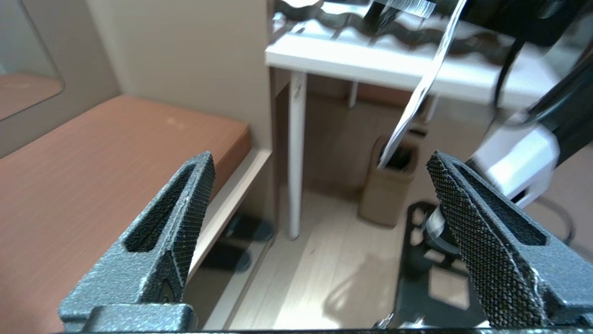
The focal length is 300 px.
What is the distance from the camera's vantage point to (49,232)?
1.636 ft

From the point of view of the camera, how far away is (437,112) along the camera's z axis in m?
1.818

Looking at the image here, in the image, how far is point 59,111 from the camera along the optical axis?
2.432 ft

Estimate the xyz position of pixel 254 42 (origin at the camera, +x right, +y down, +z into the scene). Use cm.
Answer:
(-9.3, -28.5, 66.4)

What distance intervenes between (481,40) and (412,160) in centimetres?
50.3

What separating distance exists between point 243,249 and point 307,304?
0.263 metres

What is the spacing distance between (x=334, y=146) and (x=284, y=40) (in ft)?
2.837

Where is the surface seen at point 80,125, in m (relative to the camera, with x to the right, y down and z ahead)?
(-0.543, -0.116, 0.750)

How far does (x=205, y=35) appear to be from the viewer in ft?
2.270

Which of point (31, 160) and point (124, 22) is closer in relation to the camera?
point (31, 160)

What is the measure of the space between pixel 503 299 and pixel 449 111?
6.585 feet

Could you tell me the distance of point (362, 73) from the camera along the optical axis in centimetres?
61.7

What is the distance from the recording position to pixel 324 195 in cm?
126.4

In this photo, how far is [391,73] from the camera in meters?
0.593

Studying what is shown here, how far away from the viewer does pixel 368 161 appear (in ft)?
4.834

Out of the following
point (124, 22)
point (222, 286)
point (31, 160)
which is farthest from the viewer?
point (222, 286)

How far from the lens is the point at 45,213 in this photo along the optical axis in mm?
529

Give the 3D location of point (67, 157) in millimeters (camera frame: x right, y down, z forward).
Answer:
(-500, -31, 651)

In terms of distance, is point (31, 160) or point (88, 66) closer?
point (31, 160)

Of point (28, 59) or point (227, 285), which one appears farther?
point (227, 285)

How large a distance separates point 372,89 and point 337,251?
1.135m

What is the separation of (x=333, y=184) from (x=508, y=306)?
124.3 centimetres

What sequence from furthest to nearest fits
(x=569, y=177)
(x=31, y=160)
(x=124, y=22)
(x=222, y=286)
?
(x=569, y=177), (x=222, y=286), (x=124, y=22), (x=31, y=160)
